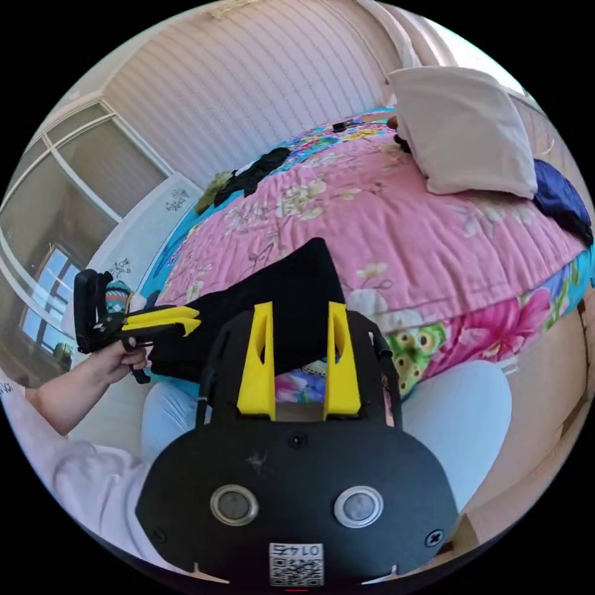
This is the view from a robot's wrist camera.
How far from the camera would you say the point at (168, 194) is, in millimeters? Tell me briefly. Along the camera's viewing axis, the point at (168, 194) is 1357 millimeters out.
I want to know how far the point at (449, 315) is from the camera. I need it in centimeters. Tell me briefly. Seen from the camera, the point at (449, 315) lies at a depth of 18.4 centimeters.
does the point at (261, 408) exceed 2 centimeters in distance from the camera yes
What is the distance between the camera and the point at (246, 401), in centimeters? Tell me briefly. The z-distance from the camera to the point at (246, 401) is 6.0 centimeters.
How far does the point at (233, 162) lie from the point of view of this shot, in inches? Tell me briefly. Along the camera's viewing axis, the point at (233, 162) is 60.1 inches out.
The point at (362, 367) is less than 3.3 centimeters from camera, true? no
